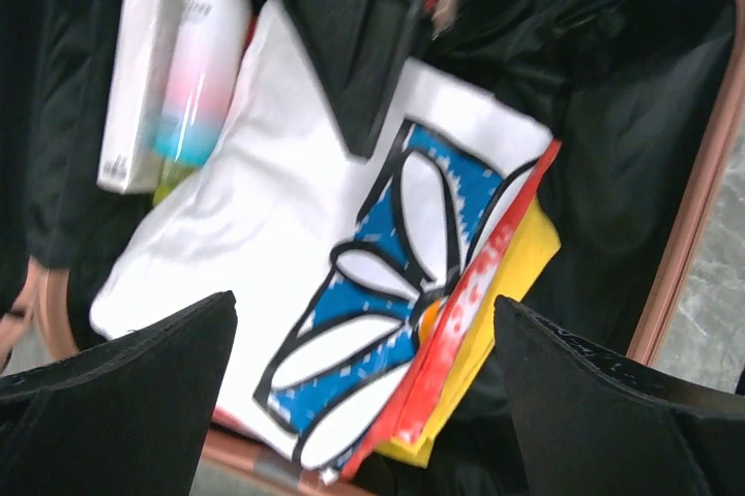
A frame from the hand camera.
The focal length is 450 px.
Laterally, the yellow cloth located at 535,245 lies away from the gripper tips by 112 millimetres to the right.
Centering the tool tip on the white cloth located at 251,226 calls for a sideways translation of 82 millimetres to the left.
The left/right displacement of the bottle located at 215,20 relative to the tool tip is 109 millimetres to the left.
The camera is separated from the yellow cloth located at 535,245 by 309 millimetres.
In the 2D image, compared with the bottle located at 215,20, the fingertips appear lower.
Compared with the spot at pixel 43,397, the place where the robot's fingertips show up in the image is higher.
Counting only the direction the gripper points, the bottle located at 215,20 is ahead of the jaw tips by 231 millimetres.
